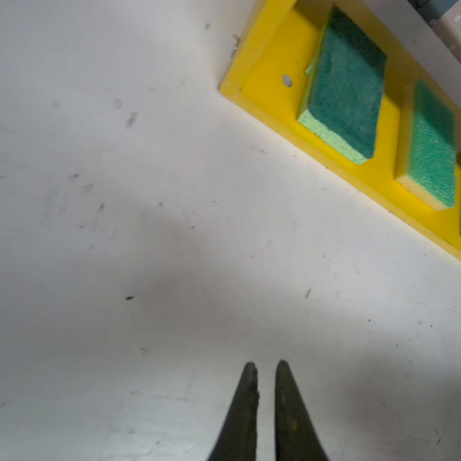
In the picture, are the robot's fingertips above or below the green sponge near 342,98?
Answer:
below
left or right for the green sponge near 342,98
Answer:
right
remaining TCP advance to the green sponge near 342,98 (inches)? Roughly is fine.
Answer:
about 6 in
